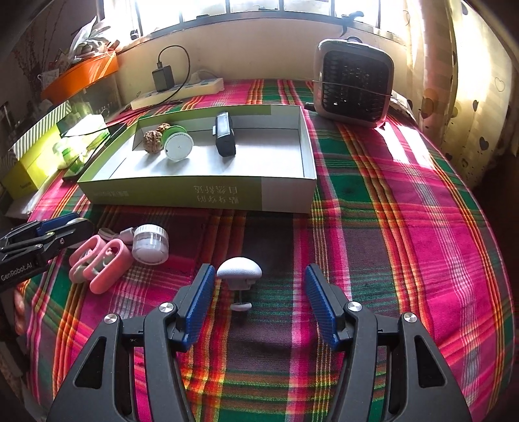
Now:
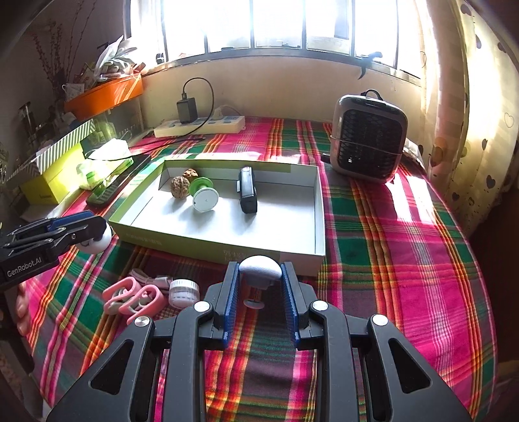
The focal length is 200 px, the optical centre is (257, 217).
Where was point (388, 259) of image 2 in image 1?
[390, 197]
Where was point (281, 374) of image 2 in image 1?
[276, 339]
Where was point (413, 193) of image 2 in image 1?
[407, 140]
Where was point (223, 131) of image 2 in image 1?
[201, 94]
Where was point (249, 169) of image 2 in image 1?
[225, 114]
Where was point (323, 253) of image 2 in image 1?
[313, 179]
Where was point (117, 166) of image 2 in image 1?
[93, 140]
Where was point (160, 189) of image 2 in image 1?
[134, 149]
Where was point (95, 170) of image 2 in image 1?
[71, 146]
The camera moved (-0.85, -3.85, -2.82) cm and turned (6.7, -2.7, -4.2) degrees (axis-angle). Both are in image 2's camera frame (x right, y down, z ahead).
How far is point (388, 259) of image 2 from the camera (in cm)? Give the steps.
Match in image 1: (390, 197)
Lens distortion: too large to triangulate
Depth by eye ≈ 18.7 cm
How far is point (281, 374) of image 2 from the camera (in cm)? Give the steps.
Match in image 1: (276, 339)
Lens distortion: too large to triangulate
Depth by eye ≈ 11.8 cm
